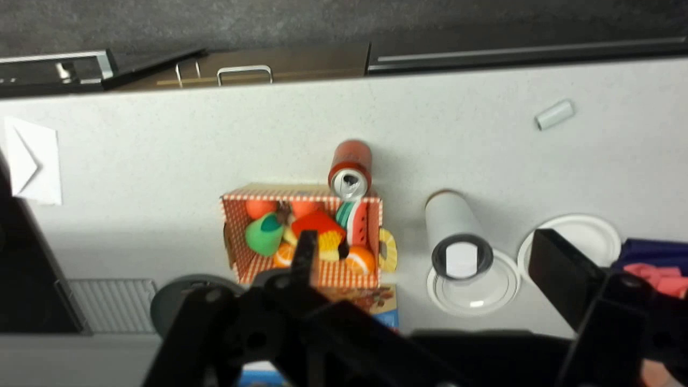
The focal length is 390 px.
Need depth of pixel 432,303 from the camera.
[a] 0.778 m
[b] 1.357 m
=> a
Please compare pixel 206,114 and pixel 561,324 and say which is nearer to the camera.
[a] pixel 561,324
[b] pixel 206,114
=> b
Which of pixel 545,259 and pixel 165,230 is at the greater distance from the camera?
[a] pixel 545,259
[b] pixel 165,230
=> b
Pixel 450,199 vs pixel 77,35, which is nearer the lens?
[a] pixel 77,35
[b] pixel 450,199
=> b
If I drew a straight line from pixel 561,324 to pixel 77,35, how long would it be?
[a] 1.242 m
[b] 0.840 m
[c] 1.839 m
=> c
